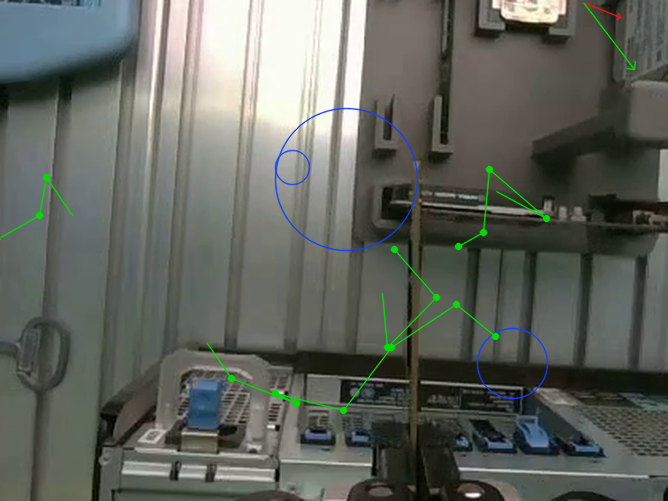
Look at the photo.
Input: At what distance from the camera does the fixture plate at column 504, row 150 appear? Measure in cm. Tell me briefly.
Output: Approximately 41.3 centimetres.
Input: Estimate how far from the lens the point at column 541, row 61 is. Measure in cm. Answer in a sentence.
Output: The point at column 541, row 61 sits about 41.2 centimetres away.
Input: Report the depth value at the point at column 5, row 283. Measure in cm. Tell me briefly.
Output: Looks like 42.0 centimetres.
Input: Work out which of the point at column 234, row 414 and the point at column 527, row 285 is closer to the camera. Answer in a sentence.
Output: The point at column 234, row 414 is in front.
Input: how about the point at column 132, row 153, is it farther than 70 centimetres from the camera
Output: no
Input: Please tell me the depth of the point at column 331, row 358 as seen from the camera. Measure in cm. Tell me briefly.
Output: Roughly 40.7 centimetres.
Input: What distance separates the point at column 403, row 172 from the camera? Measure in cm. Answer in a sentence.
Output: I'd estimate 41.1 centimetres.
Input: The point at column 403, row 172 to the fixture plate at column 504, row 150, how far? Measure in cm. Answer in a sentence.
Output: It's about 7.1 centimetres.
